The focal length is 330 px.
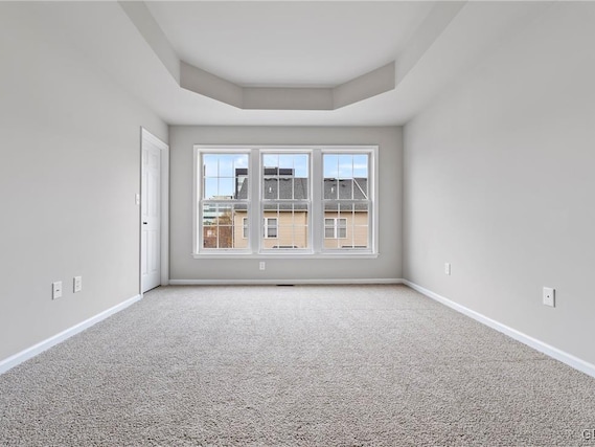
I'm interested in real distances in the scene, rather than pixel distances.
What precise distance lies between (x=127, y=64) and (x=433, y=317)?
139 inches

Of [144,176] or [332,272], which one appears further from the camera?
[332,272]

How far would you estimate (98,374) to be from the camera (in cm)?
184

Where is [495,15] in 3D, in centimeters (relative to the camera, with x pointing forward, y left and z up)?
(228, -132, 140)

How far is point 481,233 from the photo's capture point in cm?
298

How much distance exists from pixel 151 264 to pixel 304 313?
2301 millimetres

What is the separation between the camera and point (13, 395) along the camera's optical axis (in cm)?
160

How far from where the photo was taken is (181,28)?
9.13 ft

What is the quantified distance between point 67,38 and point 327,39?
6.86 feet

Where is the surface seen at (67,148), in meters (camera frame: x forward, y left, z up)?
(2.45, 1.75, 0.57)

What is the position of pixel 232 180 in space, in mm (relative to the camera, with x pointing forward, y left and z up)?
(4836, 960, 630)

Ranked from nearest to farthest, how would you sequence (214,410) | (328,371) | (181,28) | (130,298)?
(214,410), (328,371), (181,28), (130,298)

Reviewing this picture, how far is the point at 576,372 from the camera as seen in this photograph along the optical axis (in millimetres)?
1978

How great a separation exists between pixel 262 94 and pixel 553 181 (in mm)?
3037

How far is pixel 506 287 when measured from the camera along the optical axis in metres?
2.66

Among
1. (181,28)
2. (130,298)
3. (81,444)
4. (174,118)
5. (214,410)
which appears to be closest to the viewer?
(81,444)

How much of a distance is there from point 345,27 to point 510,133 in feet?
5.18

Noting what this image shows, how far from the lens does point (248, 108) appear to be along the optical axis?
4.01 metres

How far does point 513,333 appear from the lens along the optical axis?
8.39 ft

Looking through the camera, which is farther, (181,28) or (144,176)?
(144,176)

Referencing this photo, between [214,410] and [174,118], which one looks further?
[174,118]

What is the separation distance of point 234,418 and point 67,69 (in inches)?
106

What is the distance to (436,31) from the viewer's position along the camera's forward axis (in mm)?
2565
